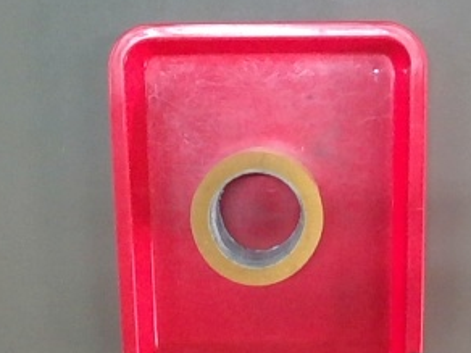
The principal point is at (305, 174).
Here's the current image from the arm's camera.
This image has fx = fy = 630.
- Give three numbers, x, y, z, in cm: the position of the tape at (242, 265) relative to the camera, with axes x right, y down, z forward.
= [-5.2, 7.5, 51.9]
